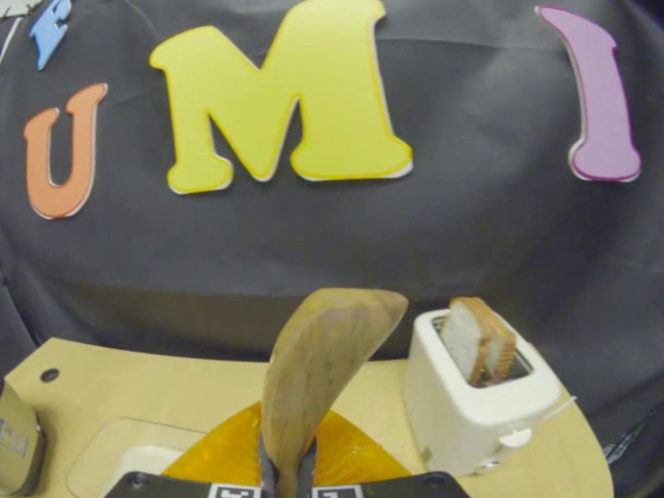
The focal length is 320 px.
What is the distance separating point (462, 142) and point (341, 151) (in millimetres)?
149

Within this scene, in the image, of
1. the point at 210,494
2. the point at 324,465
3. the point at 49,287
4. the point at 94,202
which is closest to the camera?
the point at 210,494

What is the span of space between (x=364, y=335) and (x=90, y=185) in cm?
63.2

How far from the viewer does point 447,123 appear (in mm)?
346

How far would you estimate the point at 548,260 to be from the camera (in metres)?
0.395

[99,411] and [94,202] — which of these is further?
[94,202]

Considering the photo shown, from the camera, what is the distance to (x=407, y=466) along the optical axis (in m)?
0.307

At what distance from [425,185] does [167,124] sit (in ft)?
1.273

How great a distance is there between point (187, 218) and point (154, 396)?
0.358 metres

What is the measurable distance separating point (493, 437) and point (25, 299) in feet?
3.870

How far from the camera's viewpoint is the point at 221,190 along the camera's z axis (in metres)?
0.439

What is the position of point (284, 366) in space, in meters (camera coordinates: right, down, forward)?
(-0.012, 0.037, 0.084)

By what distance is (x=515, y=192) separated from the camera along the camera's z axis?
0.356 metres

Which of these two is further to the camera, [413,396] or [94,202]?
[94,202]

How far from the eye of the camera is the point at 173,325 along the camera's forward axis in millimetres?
552

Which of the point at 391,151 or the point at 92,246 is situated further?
the point at 92,246

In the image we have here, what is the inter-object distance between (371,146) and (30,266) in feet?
2.931

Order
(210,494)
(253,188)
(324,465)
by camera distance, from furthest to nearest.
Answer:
(253,188) > (324,465) > (210,494)

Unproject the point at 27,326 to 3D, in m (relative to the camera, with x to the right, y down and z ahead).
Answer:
(-1.020, 0.265, 0.694)

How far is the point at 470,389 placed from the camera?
0.851ft

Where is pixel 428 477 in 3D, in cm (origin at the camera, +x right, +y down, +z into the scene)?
(3.1, 7.0, 6.6)

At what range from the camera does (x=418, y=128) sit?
1.167 feet

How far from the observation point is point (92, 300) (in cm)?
56.7
